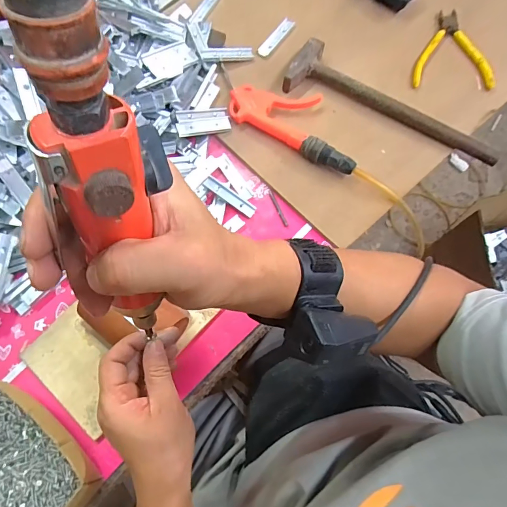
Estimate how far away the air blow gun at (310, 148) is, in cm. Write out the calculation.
Edges: (229, 98), (356, 164)
Actual size parallel to the image plane ~ 20.3 cm
Apparent size = sqrt((356 - 229)**2 + (164 - 98)**2) = 143 px
Focal length ~ 370 px
Distance from the camera = focal length * actual size / apparent size = 370 * 20.3 / 143 = 52.5 cm
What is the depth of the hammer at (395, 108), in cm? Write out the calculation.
Edges: (282, 82), (498, 158)
Actual size parallel to the image plane ~ 32.5 cm
Apparent size = sqrt((498 - 282)**2 + (158 - 82)**2) = 229 px
Distance from the camera = focal length * actual size / apparent size = 370 * 32.5 / 229 = 52.5 cm
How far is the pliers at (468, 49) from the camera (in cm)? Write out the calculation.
Edges: (411, 79), (495, 79)
Actual size parallel to the image plane ~ 12.5 cm
Apparent size = 495 - 411 = 84 px
Distance from the camera = focal length * actual size / apparent size = 370 * 12.5 / 84 = 55.1 cm
